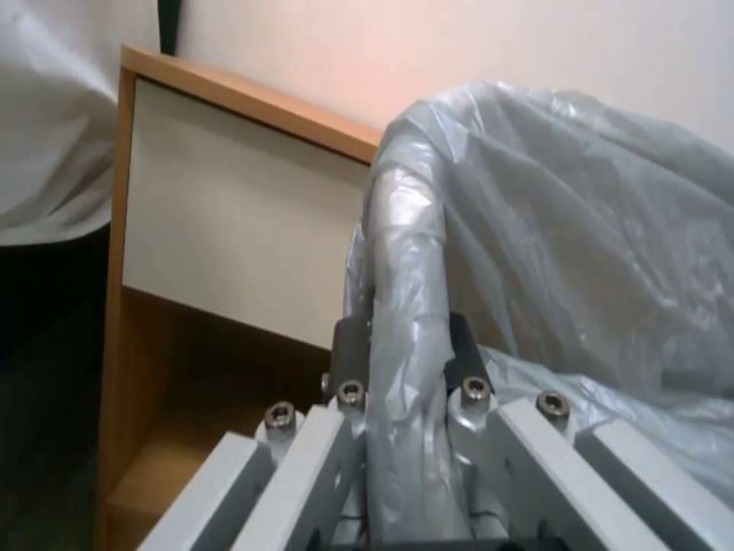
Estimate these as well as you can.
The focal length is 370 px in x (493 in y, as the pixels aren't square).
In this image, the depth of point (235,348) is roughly 0.67 m.
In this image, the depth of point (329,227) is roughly 0.37 m.
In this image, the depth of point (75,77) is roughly 0.34 m.
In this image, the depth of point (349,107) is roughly 0.65 m.
